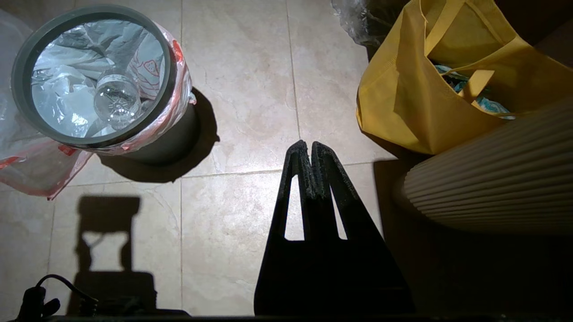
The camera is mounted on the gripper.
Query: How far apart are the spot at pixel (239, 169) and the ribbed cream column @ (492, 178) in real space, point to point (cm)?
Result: 52.1 centimetres or so.
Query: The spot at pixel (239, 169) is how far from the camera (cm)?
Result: Close to 72.0 centimetres.
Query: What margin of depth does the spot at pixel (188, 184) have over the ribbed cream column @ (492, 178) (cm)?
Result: The spot at pixel (188, 184) is farther by 32.8 centimetres.
